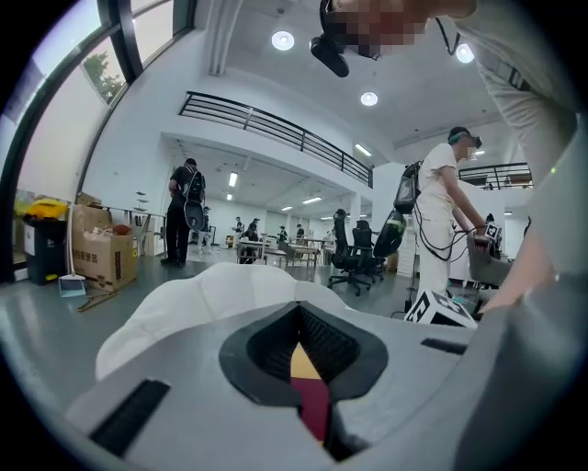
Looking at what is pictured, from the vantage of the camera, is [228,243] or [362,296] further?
[228,243]

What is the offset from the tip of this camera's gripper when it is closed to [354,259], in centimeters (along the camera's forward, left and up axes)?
(170.1, -81.6, -30.4)

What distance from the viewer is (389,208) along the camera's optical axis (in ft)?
13.625

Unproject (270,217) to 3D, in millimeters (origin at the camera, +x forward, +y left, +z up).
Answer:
(7916, 1385, 956)

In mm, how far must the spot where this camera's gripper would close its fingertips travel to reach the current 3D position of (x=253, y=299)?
500

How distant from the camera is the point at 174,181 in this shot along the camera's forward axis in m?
1.580

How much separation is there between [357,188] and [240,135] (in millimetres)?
3851

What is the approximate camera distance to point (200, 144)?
2745 mm

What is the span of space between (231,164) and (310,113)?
3.034 m

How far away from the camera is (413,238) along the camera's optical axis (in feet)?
10.563

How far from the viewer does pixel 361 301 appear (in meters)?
1.601

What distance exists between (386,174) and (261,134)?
438.2cm

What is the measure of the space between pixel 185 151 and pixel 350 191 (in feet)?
17.081

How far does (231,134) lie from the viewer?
2.478m

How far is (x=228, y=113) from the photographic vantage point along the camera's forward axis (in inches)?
99.67

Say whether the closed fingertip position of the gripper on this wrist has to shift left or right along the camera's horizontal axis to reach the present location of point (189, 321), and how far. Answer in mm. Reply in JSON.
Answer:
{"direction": "left", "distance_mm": 319}

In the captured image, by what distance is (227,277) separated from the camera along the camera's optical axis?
0.516 m

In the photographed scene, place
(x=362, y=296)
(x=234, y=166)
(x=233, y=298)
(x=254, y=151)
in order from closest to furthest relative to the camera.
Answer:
(x=233, y=298), (x=362, y=296), (x=254, y=151), (x=234, y=166)

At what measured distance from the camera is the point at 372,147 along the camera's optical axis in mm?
5180

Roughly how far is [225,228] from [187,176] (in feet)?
18.966

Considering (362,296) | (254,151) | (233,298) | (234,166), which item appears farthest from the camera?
(234,166)

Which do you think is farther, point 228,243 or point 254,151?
point 228,243

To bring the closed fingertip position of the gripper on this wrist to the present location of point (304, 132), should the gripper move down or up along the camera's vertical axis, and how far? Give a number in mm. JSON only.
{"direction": "up", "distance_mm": 3004}

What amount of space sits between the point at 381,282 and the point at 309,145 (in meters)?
4.025

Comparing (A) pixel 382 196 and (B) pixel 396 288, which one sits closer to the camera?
(B) pixel 396 288

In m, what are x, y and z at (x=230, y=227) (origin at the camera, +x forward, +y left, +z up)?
(7.146, 3.500, 0.347)

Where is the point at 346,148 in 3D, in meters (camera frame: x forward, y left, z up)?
(4.529, -1.954, 3.197)
